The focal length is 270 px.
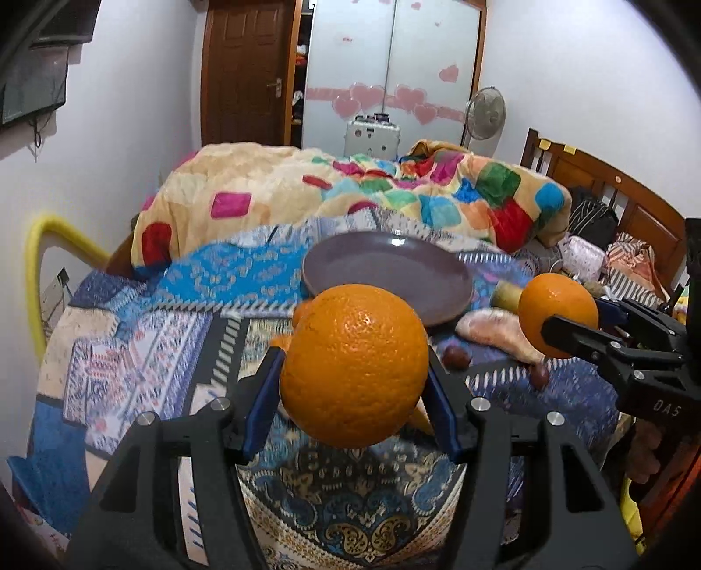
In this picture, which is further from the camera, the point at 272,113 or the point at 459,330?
the point at 272,113

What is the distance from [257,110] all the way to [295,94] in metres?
0.641

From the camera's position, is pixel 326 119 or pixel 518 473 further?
pixel 326 119

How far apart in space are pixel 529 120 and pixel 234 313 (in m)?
2.017

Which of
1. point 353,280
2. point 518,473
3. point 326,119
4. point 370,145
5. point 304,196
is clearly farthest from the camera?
point 326,119

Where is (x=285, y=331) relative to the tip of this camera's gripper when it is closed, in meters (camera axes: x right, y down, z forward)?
(-0.061, 0.010, 0.110)

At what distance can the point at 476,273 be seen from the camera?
0.346 metres

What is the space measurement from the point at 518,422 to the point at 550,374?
0.628 ft

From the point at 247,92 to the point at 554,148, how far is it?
2.541 m

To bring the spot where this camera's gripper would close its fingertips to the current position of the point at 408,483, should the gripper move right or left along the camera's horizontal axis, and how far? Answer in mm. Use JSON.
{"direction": "right", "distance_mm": 36}

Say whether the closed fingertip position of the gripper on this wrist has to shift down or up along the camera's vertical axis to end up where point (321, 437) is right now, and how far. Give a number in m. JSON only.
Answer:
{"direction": "down", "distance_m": 0.020}

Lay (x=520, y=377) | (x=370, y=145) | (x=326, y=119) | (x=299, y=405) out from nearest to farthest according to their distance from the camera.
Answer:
(x=299, y=405), (x=520, y=377), (x=370, y=145), (x=326, y=119)

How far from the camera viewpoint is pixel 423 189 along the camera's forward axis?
707 millimetres

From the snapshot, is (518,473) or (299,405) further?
(518,473)

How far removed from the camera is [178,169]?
61.7 centimetres

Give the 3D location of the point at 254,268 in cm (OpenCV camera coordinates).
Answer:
(-11.8, -1.7, 31.2)

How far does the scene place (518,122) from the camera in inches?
54.17

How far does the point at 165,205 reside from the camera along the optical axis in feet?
1.747

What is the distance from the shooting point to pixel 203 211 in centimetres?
53.6

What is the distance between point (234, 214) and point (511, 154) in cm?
189.1

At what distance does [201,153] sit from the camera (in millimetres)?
665

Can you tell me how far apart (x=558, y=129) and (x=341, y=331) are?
1.842 meters

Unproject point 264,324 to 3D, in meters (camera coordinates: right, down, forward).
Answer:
(-0.082, 0.040, 0.244)

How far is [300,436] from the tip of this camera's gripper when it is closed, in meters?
0.082

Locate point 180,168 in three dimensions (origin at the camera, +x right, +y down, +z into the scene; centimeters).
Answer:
(-49.2, -33.0, 61.1)

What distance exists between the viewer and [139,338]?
0.205 meters

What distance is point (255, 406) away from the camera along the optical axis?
0.075 m
